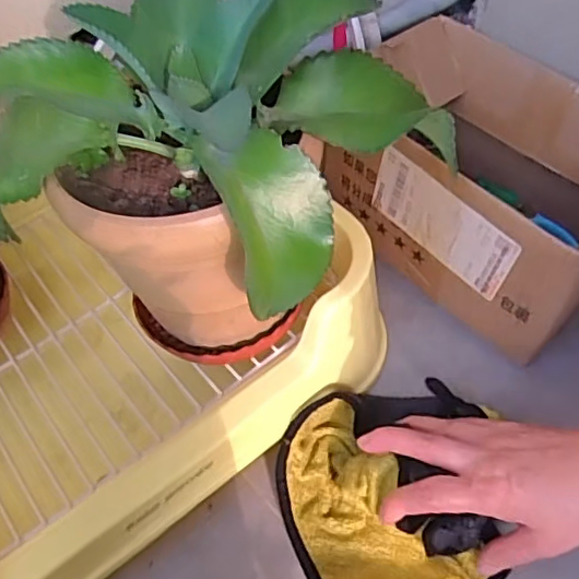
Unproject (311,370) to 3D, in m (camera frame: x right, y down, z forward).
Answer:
(0.016, 0.059, 0.463)

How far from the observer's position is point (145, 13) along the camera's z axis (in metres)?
0.363

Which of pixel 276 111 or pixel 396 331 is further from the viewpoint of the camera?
pixel 396 331

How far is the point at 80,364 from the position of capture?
1.708 feet

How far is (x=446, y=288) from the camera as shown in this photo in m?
0.528

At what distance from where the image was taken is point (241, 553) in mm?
451

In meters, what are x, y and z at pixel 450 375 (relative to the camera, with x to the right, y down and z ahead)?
(0.135, 0.071, 0.534)

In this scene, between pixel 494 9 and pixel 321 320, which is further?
pixel 494 9

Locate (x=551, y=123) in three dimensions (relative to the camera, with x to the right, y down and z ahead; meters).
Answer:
(0.214, -0.136, 0.517)

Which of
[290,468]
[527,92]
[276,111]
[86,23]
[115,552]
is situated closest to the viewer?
[86,23]

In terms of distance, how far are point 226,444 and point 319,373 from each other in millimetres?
85

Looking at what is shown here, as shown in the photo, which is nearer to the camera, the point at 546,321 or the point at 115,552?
the point at 115,552

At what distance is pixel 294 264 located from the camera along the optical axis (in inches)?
13.82

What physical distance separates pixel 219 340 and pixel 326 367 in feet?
0.267

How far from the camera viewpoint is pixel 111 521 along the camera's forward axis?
1.342 feet

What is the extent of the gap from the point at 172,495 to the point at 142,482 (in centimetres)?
2.2

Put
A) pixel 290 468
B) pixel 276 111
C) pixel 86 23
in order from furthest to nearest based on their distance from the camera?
pixel 290 468
pixel 276 111
pixel 86 23

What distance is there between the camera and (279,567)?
0.444 m

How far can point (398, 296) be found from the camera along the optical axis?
566 millimetres

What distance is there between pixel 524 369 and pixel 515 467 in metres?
0.150

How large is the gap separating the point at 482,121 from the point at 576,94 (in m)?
0.079

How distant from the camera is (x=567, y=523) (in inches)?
14.79

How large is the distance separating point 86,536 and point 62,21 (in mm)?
416
